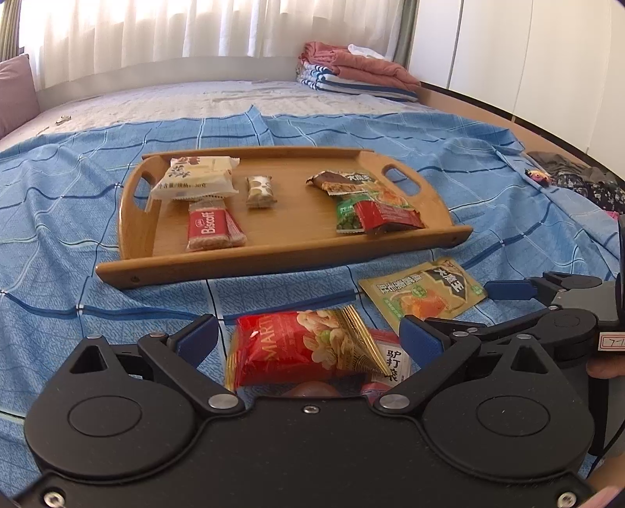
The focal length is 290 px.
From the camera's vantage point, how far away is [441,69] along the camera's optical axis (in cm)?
115.3

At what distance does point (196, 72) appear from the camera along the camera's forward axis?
4.086 feet

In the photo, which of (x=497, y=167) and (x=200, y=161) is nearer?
(x=200, y=161)

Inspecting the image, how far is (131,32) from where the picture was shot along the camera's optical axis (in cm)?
95.1

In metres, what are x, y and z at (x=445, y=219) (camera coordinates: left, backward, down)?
(-0.157, -0.313, -0.031)

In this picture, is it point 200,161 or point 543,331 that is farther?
point 200,161

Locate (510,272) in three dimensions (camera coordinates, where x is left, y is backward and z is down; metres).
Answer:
(-0.232, -0.281, 0.030)

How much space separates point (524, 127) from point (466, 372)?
4.084 ft

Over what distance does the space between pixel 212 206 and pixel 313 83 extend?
125.1cm

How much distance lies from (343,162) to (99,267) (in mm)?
374

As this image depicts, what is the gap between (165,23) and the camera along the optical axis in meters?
1.00

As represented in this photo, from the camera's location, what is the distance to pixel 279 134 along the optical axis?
0.54 m

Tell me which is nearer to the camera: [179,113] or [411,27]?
[179,113]

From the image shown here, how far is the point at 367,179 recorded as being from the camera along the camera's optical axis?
0.40m

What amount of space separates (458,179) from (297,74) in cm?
134.5

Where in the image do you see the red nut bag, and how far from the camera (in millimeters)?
(300, 351), 133 millimeters

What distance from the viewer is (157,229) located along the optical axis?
0.26 meters

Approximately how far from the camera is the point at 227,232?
243 mm
